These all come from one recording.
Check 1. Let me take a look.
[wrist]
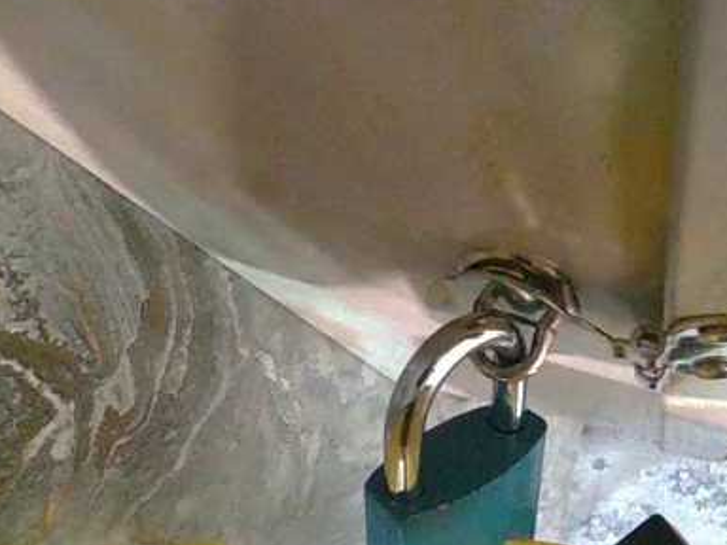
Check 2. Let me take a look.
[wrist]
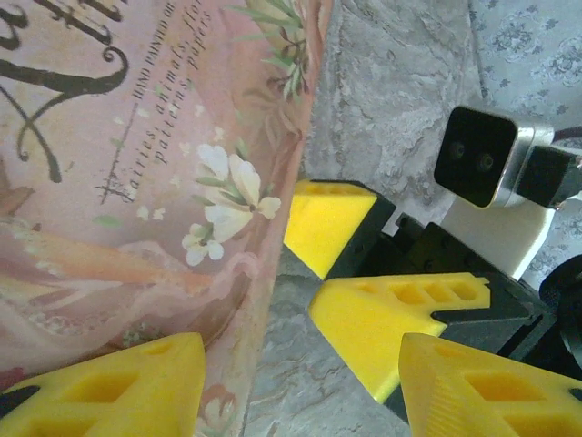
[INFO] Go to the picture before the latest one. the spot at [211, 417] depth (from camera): 12.9 centimeters.
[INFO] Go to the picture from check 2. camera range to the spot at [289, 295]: 23.6 centimeters.
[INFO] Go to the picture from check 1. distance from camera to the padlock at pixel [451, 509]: 9.1 centimeters.
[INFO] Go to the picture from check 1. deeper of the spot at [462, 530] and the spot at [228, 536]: The spot at [228, 536].
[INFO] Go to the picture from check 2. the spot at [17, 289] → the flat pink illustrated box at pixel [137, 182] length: 3.3 centimeters.
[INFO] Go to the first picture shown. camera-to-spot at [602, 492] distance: 65.7 centimeters.
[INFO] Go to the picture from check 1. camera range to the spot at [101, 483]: 10.7 centimeters.
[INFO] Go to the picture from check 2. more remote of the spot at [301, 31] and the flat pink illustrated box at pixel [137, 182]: The spot at [301, 31].
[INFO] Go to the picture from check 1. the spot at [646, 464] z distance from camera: 64.5 centimeters.
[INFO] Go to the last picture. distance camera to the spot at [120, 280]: 8.5 centimeters.
